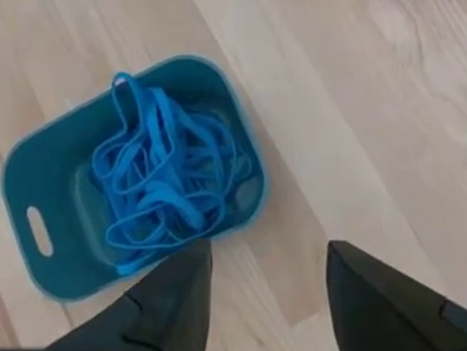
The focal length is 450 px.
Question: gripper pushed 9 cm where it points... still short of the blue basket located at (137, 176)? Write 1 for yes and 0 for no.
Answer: 1

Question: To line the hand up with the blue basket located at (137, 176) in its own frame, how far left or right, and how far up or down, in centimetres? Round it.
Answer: left 7 and down 5

